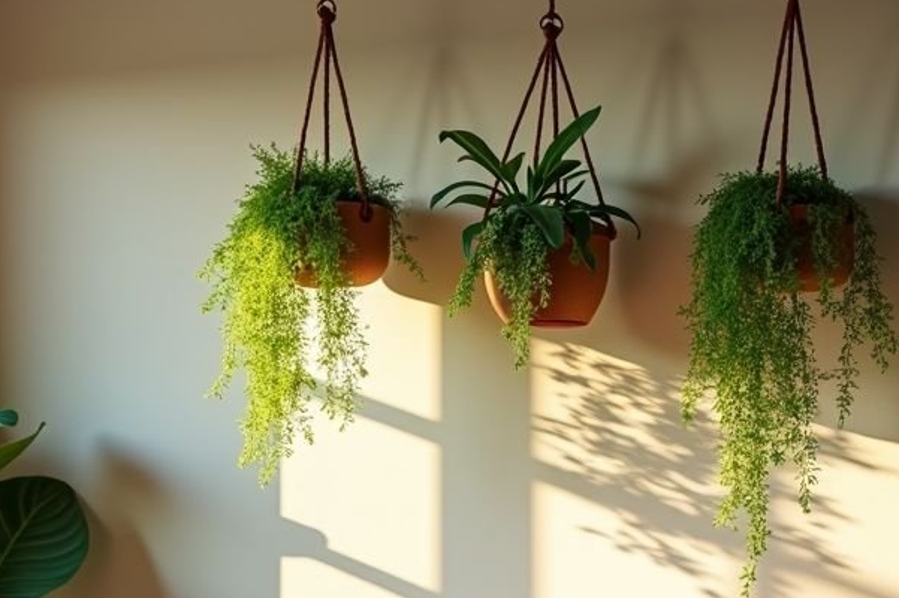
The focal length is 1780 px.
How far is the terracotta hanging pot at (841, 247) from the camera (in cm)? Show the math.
Endpoints: (807, 204), (807, 292)
True size ≈ 17.0 cm
Size in the image = 292 - 204 = 88 px
Depth = focal length · true size / size in the image = 1780 · 17.0 / 88 = 343.9 cm
